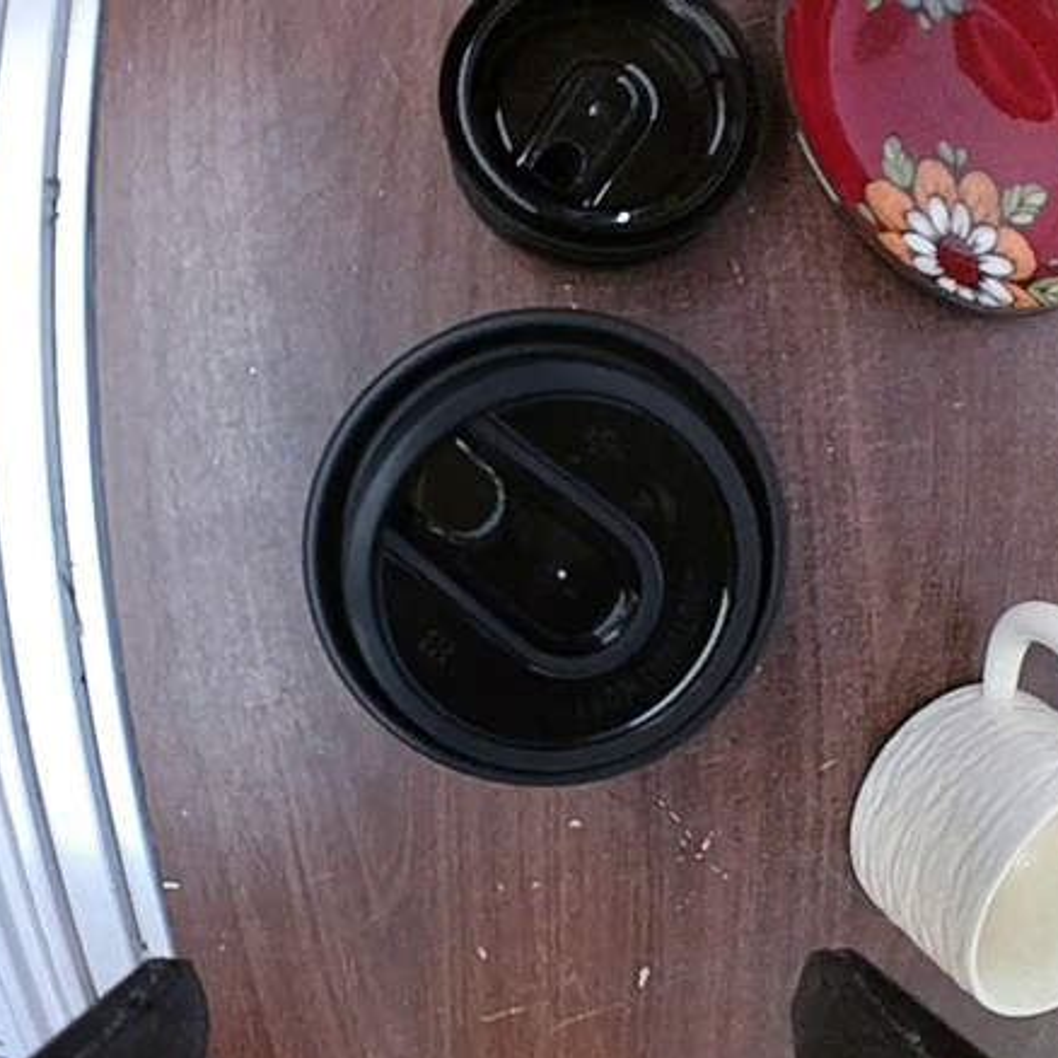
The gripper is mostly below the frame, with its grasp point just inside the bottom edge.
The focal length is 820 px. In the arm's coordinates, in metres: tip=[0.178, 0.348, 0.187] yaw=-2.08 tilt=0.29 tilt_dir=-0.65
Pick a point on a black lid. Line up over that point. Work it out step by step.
Black lid: pixel (549, 530)
Going straight down, the gripper lands at: (475, 674)
Gap right in the image ≈ 0.010 m
Gap up in the image ≈ 0.056 m
Image right, in the arm's axes = (cos(yaw), sin(yaw)) = (cos(-2.08), sin(-2.08)) = (-0.487, -0.873)
Image up, in the arm's axes = (-sin(yaw), cos(yaw)) = (0.873, -0.487)
Move = gap right · image right + gap up · image up = 0.010 · (-0.487, -0.873) + 0.056 · (0.873, -0.487) = (0.044, -0.036) m
Goal = tip + move = (0.178, 0.348) + (0.044, -0.036) = (0.222, 0.312) m
Length of the move = √(0.044² + (-0.036)²) = 0.057 m
Lined up before the move (within 0.02 m)? 0.057 ≥ 0.02, so no
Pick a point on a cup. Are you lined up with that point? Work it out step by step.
Cup: pixel (1015, 844)
Going straight down, the gripper lands at: (475, 674)
Gap right in the image ≈ 0.153 m
Gap up in the image ≈ -0.040 m
Image right, in the arm's axes = (cos(yaw), sin(yaw)) = (cos(-2.08), sin(-2.08)) = (-0.487, -0.873)
Image up, in the arm's axes = (-sin(yaw), cos(yaw)) = (0.873, -0.487)
Move = gap right · image right + gap up · image up = 0.153 · (-0.487, -0.873) + (-0.040) · (0.873, -0.487) = (-0.109, -0.114) m
Goal = tip + move = (0.178, 0.348) + (-0.109, -0.114) = (0.069, 0.234) m
Length of the move = √((-0.109)² + (-0.114)²) = 0.158 m
Lined up (within 0.02 m)? 0.158 ≥ 0.02, so no
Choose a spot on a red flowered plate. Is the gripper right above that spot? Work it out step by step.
Red flowered plate: pixel (962, 126)
Going straight down, the gripper lands at: (475, 674)
Gap right in the image ≈ 0.179 m
Gap up in the image ≈ 0.194 m
Image right, in the arm's axes = (cos(yaw), sin(yaw)) = (cos(-2.08), sin(-2.08)) = (-0.487, -0.873)
Image up, in the arm's axes = (-sin(yaw), cos(yaw)) = (0.873, -0.487)
Move = gap right · image right + gap up · image up = 0.179 · (-0.487, -0.873) + 0.194 · (0.873, -0.487) = (0.082, -0.251) m
Goal = tip + move = (0.178, 0.348) + (0.082, -0.251) = (0.260, 0.097) m
Length of the move = √(0.082² + (-0.251)²) = 0.264 m
Lined up (within 0.02 m)? 0.264 ≥ 0.02, so no
